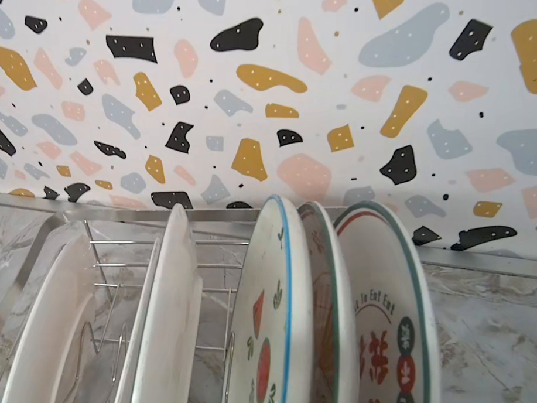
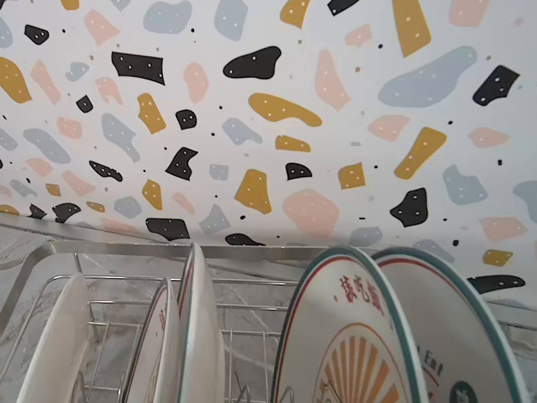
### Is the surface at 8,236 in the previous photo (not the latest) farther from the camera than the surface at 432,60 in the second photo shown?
Yep

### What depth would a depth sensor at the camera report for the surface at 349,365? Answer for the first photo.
Around 16.4cm

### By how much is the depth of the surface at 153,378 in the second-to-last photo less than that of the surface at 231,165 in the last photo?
24.5cm

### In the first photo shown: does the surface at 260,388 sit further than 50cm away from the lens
Nope

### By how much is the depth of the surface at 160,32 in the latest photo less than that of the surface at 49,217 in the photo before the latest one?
13.6cm

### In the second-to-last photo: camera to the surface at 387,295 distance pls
Around 21.1cm

